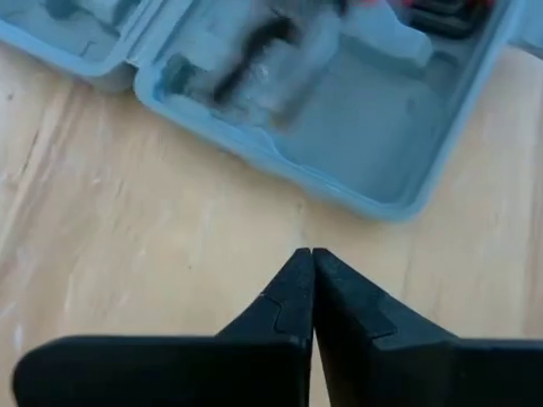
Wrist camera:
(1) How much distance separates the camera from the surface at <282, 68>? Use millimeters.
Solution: 159mm
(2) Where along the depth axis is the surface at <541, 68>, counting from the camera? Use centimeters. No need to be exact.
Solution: 16cm
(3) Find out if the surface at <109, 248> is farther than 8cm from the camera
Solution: yes
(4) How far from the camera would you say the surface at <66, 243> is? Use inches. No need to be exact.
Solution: 6in
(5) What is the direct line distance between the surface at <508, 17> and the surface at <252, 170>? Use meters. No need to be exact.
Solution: 0.12m
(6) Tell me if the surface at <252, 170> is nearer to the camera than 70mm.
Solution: no
